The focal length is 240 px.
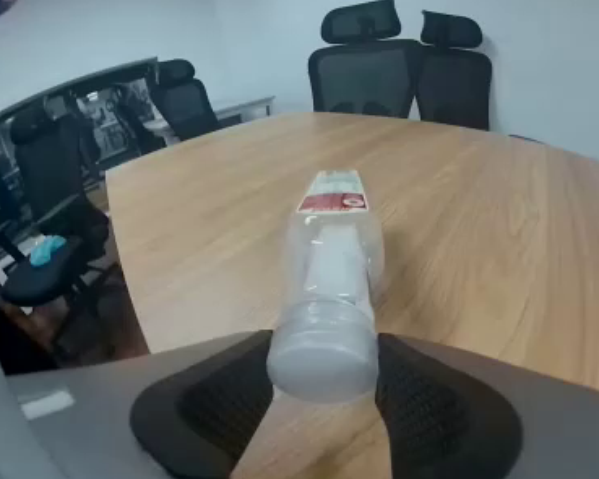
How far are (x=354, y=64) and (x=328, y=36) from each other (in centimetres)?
18.8

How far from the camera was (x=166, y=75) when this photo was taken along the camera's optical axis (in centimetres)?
102.1

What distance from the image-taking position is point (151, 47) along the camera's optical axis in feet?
4.89

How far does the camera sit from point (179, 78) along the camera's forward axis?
3.537ft

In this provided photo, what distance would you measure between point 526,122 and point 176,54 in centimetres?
246.2

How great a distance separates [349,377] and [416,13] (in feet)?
4.88

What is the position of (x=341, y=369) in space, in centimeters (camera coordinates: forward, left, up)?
(8.8, -1.5, -5.1)

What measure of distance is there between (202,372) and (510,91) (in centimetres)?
141.0

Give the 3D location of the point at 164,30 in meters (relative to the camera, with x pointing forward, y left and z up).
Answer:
(1.470, 1.130, 1.631)

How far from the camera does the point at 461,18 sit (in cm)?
68.6

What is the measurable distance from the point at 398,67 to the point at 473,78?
1.303ft

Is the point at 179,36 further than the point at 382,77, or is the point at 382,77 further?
the point at 179,36

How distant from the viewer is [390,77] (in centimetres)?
81.1

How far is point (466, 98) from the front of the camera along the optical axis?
85.3 cm

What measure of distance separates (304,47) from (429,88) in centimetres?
99.6

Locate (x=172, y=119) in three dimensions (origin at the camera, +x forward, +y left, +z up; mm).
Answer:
(1081, 638, 580)

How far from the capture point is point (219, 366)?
7.5 cm

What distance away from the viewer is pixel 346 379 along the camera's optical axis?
9.0 cm

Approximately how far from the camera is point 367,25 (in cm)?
74.5

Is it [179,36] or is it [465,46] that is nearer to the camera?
[465,46]
